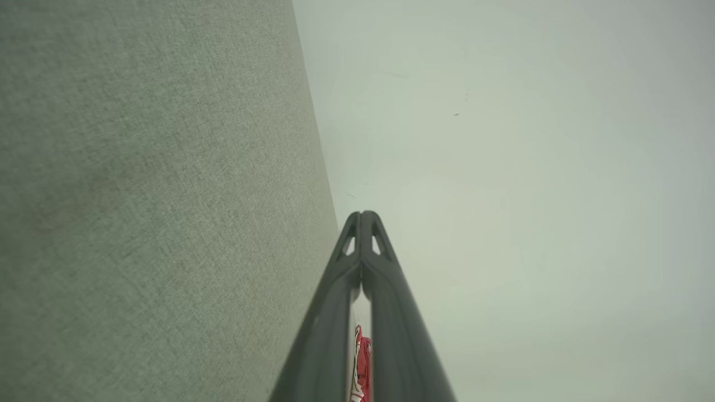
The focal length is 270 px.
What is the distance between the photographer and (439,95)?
1.454ft

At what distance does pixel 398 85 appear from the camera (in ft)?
1.43

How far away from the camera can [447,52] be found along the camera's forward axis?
412 millimetres

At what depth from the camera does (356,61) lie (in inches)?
17.30

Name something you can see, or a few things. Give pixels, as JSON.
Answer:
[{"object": "garment", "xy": [363, 358]}]

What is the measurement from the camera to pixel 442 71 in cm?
42.4

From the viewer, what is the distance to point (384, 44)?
41.9cm
